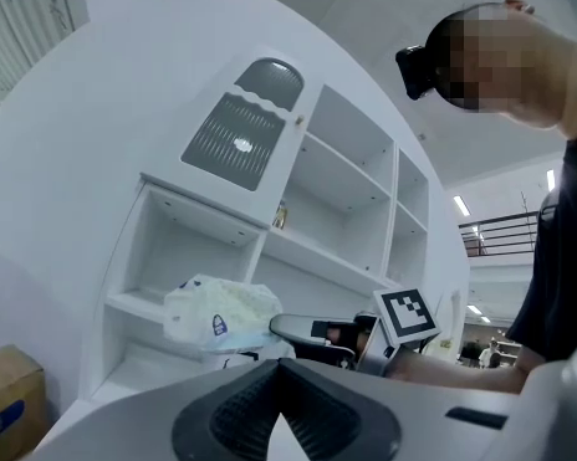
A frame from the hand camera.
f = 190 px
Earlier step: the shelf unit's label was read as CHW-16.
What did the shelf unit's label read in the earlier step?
CHW-16
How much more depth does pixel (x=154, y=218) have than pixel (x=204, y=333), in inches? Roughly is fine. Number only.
9
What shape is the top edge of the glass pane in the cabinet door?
The top edge of the pane is curved like an arch.
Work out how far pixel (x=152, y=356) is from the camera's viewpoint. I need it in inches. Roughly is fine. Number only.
16
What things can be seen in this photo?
White shelving cabinet, plastic package, gripper, marker tag, cardboard box, a person
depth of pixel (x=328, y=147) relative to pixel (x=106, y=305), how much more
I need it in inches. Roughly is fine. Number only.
12
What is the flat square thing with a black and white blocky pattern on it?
A printed visual marker tag
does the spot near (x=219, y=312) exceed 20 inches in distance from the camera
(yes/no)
no
